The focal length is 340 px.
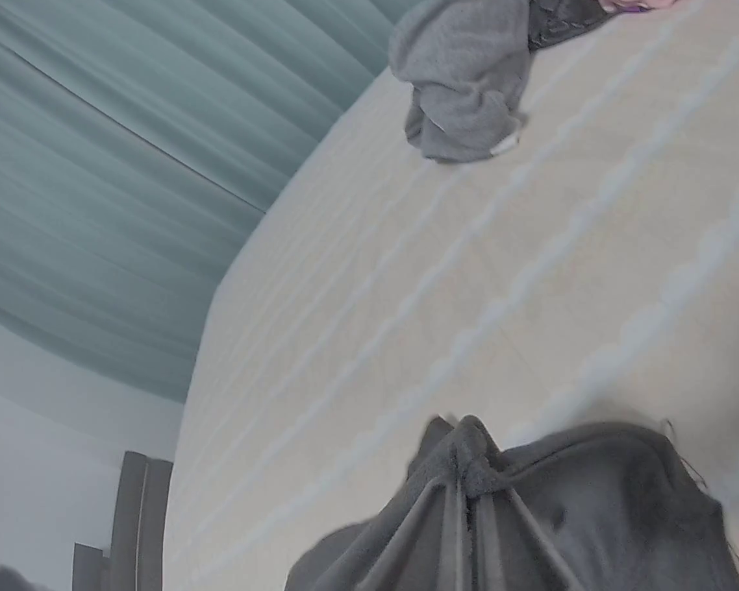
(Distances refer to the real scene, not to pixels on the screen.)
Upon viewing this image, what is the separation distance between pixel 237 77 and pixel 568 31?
4.429 ft

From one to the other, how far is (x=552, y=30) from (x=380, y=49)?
1.178m

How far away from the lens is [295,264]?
0.598 meters

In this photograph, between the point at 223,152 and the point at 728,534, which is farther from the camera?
the point at 223,152

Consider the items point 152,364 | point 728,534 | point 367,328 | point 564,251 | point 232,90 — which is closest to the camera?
point 728,534

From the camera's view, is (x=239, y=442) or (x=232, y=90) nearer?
(x=239, y=442)

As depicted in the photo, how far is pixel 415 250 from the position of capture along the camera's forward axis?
30.3 cm

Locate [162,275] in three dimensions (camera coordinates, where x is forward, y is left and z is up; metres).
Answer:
(1.747, 1.123, 0.109)

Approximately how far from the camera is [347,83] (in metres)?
1.288

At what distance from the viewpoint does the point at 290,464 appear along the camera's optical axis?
32.3 centimetres

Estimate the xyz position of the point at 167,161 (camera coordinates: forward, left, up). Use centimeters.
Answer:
(139.1, 91.9, 57.8)

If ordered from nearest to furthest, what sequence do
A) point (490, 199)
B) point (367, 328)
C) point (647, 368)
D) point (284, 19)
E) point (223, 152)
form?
point (647, 368) → point (490, 199) → point (367, 328) → point (284, 19) → point (223, 152)

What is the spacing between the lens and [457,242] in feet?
0.847

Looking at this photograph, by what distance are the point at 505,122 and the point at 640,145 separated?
0.124 metres

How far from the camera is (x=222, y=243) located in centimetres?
168.2

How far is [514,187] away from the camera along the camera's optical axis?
0.233 meters

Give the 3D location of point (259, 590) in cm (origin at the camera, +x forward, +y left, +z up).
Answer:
(28.4, 13.4, -29.8)

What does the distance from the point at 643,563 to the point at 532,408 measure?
88 millimetres

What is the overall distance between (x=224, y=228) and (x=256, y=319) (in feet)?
3.801

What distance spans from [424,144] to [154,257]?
179.0cm

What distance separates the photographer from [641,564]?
2.95 inches

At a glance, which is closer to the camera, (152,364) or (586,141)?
(586,141)

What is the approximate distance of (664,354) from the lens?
0.107 metres
